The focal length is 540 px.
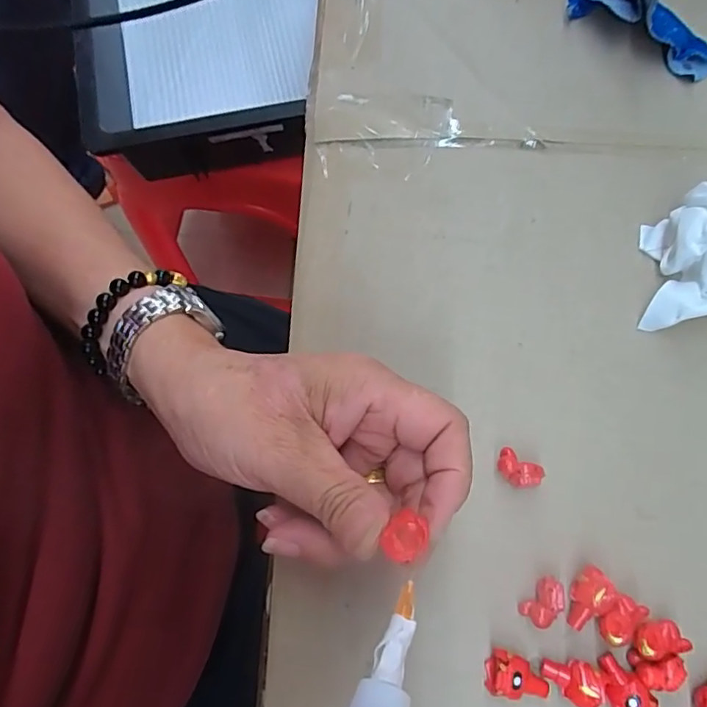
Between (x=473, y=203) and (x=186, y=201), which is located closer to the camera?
(x=473, y=203)

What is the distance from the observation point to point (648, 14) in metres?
0.280

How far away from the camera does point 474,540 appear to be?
242 millimetres

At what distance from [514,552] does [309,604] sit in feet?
0.314

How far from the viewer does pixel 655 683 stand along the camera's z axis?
0.704ft

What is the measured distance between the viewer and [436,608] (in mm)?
235

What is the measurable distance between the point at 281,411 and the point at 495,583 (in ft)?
0.412

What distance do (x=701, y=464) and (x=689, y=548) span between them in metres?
0.038

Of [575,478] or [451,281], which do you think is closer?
[575,478]

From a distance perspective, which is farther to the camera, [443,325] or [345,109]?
[345,109]

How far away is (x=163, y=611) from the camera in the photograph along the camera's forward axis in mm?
287

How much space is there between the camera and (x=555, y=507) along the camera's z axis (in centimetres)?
24.2

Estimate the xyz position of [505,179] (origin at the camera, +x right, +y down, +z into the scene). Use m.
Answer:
(0.083, -0.095, 0.284)

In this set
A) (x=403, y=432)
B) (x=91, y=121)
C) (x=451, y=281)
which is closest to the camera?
(x=403, y=432)

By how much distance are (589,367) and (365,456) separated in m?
0.121

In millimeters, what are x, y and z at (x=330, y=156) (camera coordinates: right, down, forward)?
(-12, -111, 301)

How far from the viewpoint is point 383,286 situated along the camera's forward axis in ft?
0.897

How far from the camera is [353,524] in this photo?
19.0 centimetres

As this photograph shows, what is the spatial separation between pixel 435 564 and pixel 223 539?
0.131 metres

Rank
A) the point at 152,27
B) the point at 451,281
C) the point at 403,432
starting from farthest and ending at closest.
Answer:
the point at 152,27 → the point at 451,281 → the point at 403,432

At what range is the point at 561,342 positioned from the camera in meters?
0.259

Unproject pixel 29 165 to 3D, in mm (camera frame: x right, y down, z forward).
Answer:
(-171, -101, 299)

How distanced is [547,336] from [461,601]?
0.129 meters
